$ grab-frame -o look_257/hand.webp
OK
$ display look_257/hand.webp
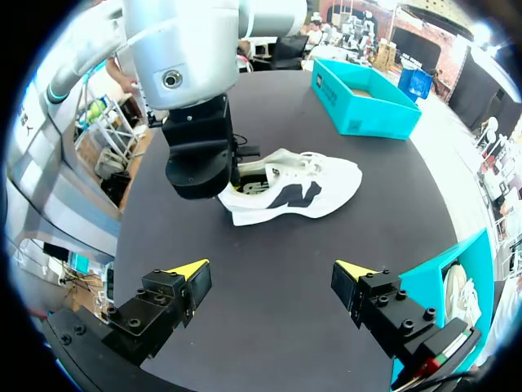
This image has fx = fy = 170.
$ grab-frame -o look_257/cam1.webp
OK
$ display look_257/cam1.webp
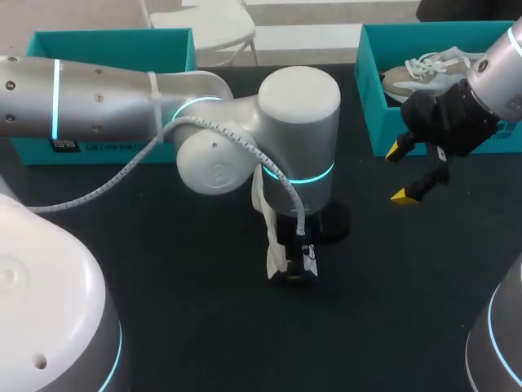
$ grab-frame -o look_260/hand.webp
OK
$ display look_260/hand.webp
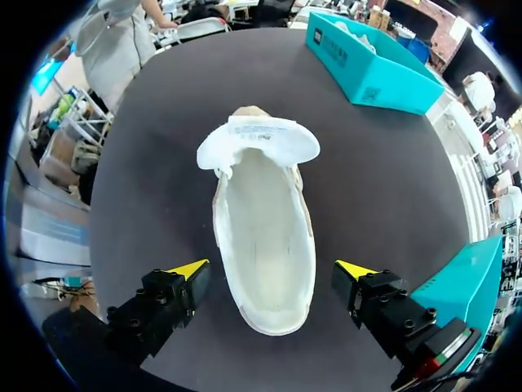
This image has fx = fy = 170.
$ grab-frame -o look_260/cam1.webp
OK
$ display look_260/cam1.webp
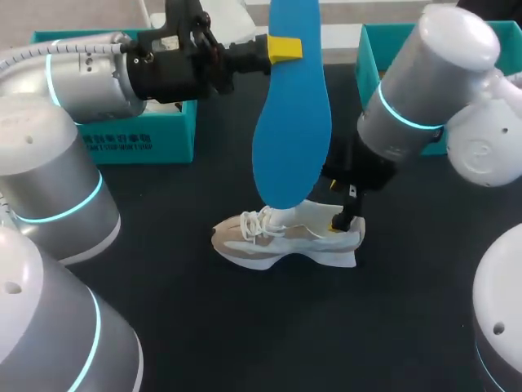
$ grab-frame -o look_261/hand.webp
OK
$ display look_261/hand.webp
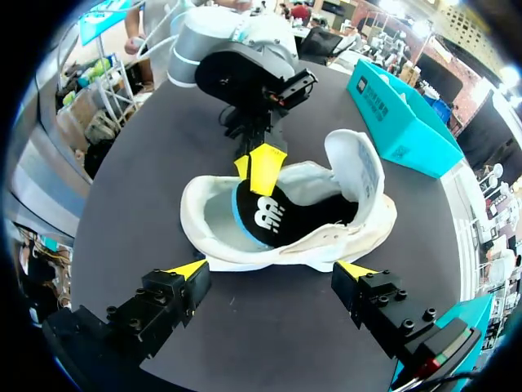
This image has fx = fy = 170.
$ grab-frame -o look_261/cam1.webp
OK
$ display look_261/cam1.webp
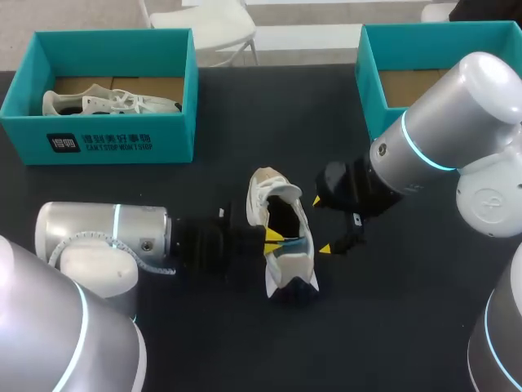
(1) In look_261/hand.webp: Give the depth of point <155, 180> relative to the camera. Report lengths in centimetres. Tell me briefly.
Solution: Maybe 24.1 centimetres.
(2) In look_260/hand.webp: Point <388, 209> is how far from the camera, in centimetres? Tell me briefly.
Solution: 24.6 centimetres, roughly.
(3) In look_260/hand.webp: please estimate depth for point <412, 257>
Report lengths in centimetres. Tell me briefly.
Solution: Looks like 22.3 centimetres.
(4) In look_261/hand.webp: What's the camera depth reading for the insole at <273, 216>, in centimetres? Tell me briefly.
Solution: 15.2 centimetres, roughly.
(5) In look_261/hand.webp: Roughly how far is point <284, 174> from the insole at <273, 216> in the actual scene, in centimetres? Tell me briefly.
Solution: Estimated: 4.2 centimetres.
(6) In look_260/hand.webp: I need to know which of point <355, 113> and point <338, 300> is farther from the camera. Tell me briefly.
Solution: Point <355, 113> is further away.
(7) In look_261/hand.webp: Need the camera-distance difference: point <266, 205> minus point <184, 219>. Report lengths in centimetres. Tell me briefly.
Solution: Point <266, 205> sits 2.2 centimetres further back.
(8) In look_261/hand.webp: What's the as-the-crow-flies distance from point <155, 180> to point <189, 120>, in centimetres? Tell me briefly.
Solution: They're about 15.3 centimetres apart.
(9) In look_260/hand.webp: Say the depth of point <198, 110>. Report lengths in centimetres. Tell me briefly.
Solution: Looks like 29.6 centimetres.
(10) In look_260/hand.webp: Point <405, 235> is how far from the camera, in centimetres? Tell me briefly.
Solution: 23.4 centimetres.
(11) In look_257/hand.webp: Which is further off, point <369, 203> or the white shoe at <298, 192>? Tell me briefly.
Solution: Point <369, 203> is further.
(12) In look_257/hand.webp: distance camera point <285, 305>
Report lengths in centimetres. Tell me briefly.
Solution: Close to 26.0 centimetres.
